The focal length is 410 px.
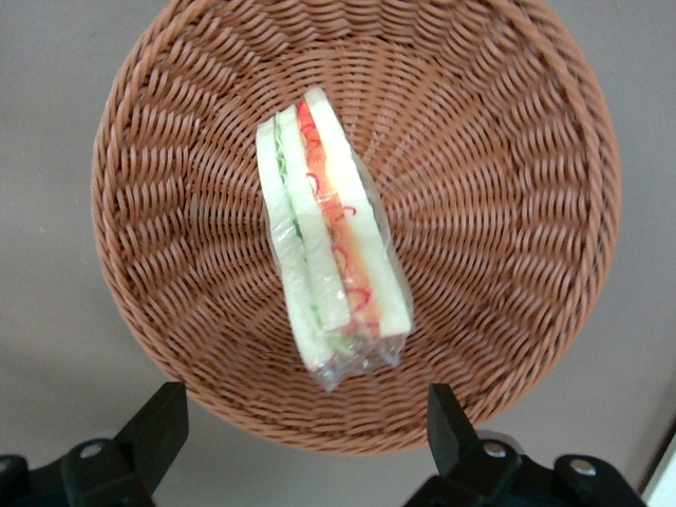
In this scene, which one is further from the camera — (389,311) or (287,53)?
(287,53)

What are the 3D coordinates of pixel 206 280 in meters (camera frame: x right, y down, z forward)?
(-0.093, 0.015, 0.284)

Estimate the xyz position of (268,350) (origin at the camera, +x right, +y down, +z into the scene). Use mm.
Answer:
(-52, 66, 296)

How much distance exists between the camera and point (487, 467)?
0.321ft

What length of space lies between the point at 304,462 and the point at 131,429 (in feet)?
0.814

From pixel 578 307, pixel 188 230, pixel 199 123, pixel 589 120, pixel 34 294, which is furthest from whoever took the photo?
pixel 34 294

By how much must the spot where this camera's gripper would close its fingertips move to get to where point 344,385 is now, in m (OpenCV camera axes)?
(0.015, 0.037, 0.126)

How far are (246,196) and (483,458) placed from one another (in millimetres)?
204

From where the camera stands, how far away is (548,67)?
0.204 meters

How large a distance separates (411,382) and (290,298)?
14.3 centimetres

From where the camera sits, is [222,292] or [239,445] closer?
[222,292]

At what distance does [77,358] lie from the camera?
31.9 centimetres

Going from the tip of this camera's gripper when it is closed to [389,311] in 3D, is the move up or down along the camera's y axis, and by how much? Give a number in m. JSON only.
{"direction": "up", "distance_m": 0.031}

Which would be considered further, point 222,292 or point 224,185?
point 222,292

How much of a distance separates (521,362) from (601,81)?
0.180m

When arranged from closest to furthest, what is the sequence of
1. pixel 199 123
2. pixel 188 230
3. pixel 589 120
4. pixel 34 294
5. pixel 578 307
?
pixel 589 120 → pixel 578 307 → pixel 199 123 → pixel 188 230 → pixel 34 294

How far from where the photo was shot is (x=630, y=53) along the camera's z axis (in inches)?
9.72

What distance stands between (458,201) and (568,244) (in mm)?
67

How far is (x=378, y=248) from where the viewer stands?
173 mm

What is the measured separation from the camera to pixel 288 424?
268 mm

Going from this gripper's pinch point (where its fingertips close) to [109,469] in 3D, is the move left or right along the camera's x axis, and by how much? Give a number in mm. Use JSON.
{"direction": "left", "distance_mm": 43}

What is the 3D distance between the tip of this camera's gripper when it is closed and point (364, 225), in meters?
0.072

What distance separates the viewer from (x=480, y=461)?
0.328ft

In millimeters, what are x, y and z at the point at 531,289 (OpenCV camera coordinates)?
(118, 19, 253)

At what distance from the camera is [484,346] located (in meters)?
0.266

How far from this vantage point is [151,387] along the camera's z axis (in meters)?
0.322

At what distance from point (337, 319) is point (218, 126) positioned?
0.159 m
